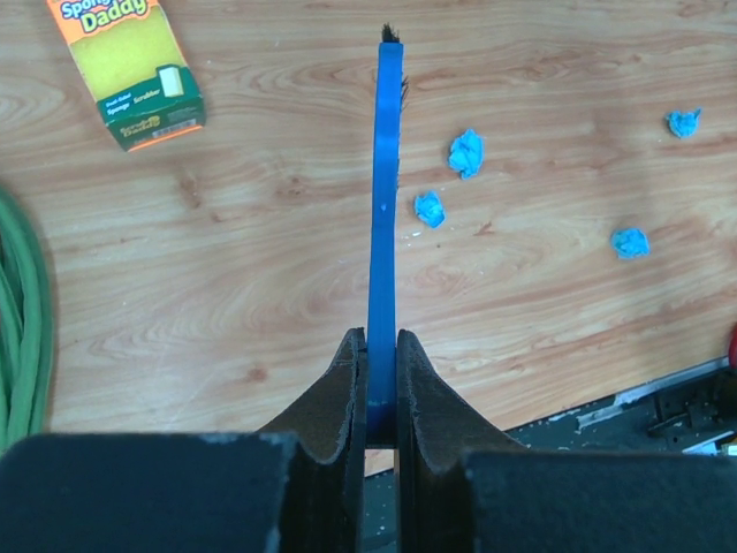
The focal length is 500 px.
Operator: Distance from point [469, 440] to point [661, 259], in centimeters?
Robot: 58.9
Operator: Distance from point [542, 419] to point [727, 165], in centimeters?
Robot: 40.2
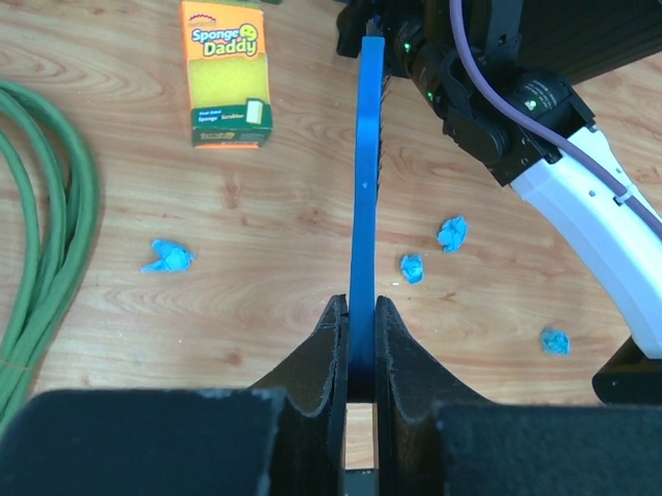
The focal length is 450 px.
Operator: Distance from point [503, 314] to point [125, 186], in centimeters?
Robot: 46.3
Operator: Distance from point [98, 195] to point [223, 309], in centimeters?
Robot: 15.7
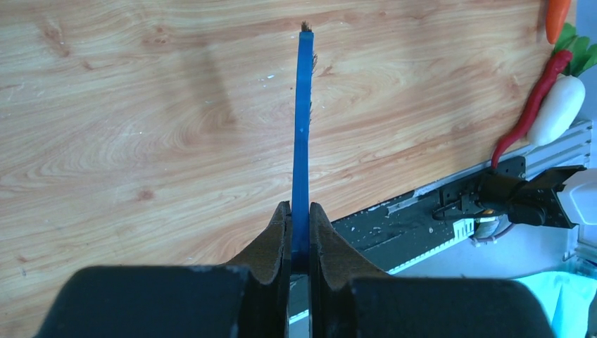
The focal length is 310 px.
Operator: Distance from point [442, 28] to point [198, 71], in centimeters?
Robot: 35.1
Operator: Distance from point [469, 189] to point [423, 36], in centimeters?
Robot: 26.4
